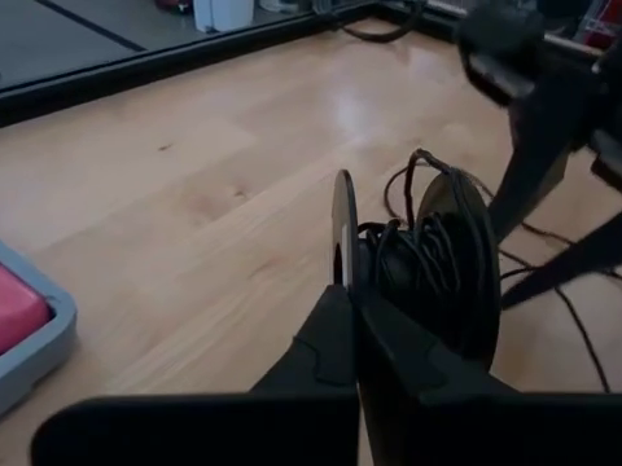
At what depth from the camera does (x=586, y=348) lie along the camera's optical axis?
0.670 feet

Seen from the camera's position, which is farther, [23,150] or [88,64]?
[88,64]

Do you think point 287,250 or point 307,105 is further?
point 307,105

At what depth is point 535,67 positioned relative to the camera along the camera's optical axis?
0.604 ft

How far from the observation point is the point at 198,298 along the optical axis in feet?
0.66

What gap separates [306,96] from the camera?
375 mm

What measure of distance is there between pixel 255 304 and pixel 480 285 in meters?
0.12

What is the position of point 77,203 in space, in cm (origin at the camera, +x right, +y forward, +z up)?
(-13.4, 24.1, 1.7)

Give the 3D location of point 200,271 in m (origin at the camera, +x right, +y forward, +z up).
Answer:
(-0.056, 0.214, -0.019)

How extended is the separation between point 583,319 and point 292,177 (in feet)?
0.62

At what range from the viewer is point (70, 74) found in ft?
1.05

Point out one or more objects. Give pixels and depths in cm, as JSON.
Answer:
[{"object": "small round black spool", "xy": [426, 253], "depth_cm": 12.8}]

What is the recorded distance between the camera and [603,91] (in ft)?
0.53

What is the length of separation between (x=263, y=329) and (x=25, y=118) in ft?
0.80

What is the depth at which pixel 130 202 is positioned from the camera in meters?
0.25

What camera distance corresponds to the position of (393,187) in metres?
0.29

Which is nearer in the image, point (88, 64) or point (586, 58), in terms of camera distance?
point (88, 64)

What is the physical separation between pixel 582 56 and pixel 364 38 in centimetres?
25.9
